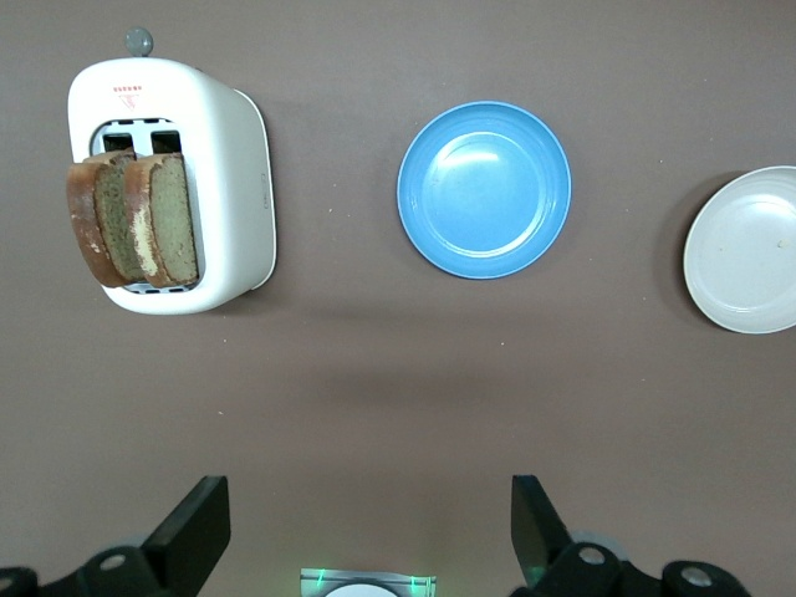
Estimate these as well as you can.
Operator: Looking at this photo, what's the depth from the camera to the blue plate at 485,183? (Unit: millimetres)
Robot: 559 mm or so.
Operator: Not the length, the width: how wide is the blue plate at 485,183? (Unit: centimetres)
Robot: Best guess: 19.5 cm.
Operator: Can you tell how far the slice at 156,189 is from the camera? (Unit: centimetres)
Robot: 36.0 cm.
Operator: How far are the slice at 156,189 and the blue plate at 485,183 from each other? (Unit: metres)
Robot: Roughly 0.349 m in a straight line.
